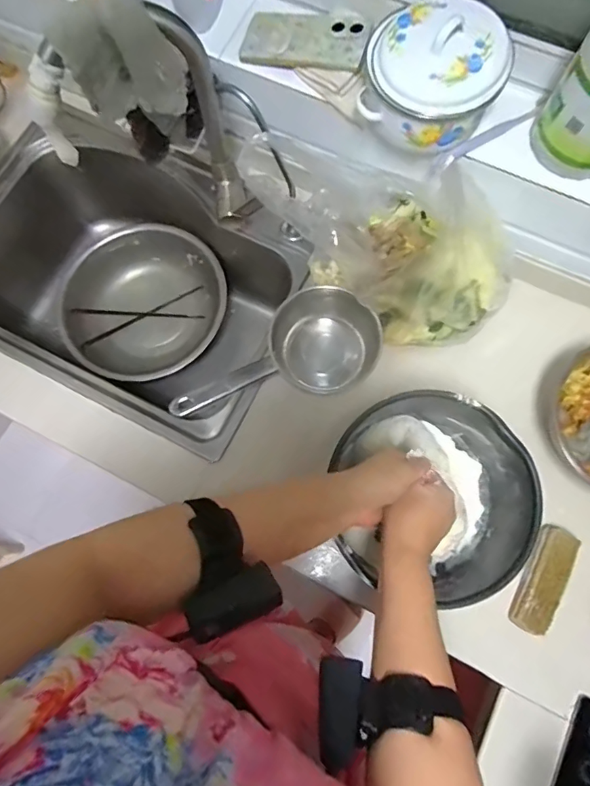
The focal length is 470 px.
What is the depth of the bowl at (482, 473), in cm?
58.1
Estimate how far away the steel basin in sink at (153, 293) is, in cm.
92.3
